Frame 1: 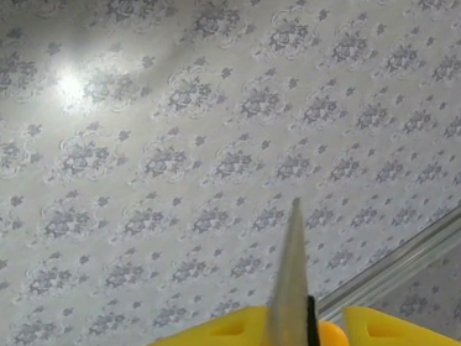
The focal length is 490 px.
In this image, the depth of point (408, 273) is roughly 81.1 centimetres.
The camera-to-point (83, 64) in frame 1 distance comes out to 48.4 centimetres.
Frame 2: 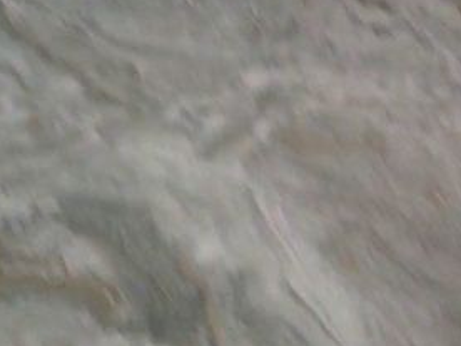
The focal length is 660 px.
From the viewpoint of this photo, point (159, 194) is 32.1 centimetres away.
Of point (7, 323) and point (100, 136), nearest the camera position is point (7, 323).
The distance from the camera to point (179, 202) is 31.9 centimetres.
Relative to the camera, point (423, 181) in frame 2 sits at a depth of 33.8 centimetres.
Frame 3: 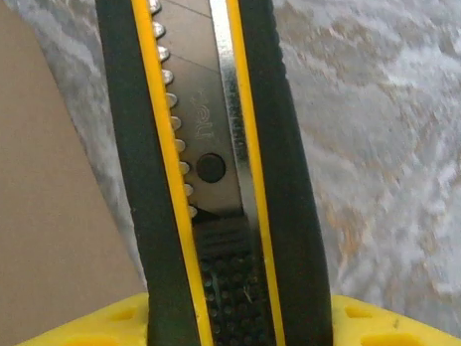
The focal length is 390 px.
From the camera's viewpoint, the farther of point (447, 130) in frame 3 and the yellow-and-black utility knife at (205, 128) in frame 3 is point (447, 130) in frame 3.
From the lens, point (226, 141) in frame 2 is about 34.0 centimetres away.
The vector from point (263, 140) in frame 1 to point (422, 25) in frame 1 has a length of 25.2 centimetres.
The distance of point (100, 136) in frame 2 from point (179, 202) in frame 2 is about 5.3 centimetres.
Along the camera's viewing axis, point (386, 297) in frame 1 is 81.2 centimetres out.
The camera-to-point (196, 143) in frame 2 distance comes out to 33.8 centimetres.
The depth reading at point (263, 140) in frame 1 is 60.8 centimetres.
